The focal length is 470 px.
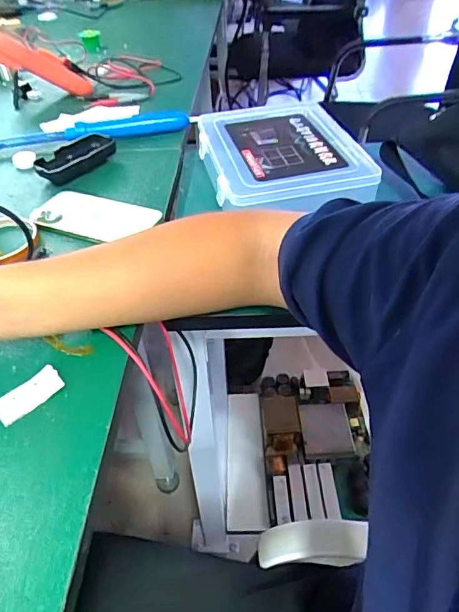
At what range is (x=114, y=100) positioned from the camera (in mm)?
826

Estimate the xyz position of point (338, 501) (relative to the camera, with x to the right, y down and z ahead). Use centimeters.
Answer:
(20.0, 35.8, 86.8)

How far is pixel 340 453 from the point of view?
941 mm

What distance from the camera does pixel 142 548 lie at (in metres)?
0.508

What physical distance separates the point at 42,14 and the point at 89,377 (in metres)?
1.424

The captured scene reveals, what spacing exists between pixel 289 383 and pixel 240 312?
646mm

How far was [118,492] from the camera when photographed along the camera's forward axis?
1.087 metres

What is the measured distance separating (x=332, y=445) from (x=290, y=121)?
63.0cm

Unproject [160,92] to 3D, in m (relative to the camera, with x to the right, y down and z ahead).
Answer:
(-0.129, -0.397, 0.883)

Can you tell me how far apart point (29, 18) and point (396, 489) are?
1517 millimetres

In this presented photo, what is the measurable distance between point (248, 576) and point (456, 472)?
0.994 ft

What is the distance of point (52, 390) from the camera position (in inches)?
14.79

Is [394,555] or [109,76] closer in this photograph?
[394,555]

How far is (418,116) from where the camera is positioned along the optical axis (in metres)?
1.243

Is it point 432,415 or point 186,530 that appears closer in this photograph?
point 432,415

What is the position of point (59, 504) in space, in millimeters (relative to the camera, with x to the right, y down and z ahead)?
(-112, 130, 312)

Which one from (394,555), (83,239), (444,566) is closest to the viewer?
(444,566)

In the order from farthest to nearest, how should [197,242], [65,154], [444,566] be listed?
[65,154], [197,242], [444,566]

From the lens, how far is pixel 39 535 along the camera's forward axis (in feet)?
0.978

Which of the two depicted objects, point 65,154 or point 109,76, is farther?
point 109,76

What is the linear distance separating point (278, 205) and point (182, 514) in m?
0.884

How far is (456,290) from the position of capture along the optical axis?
266 millimetres

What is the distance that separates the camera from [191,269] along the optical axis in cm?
38.9
